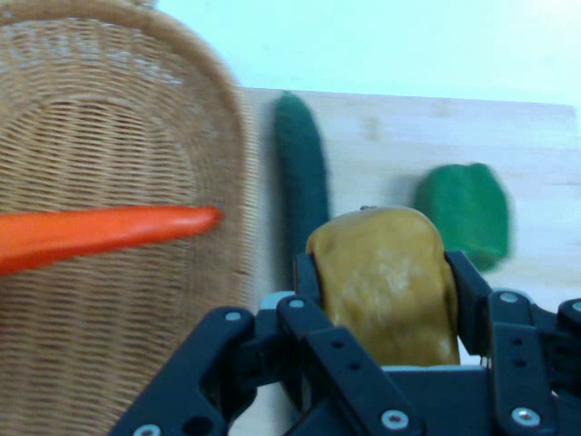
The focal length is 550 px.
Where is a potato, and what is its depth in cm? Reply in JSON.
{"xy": [389, 287], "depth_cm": 16.4}
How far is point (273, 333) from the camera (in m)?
0.138
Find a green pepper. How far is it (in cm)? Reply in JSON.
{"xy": [463, 210], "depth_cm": 38.6}
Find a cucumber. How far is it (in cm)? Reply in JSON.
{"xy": [301, 173], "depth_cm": 40.7}
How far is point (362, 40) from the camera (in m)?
0.500
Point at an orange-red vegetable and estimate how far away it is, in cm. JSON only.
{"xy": [100, 235], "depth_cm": 36.8}
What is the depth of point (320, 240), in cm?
18.3
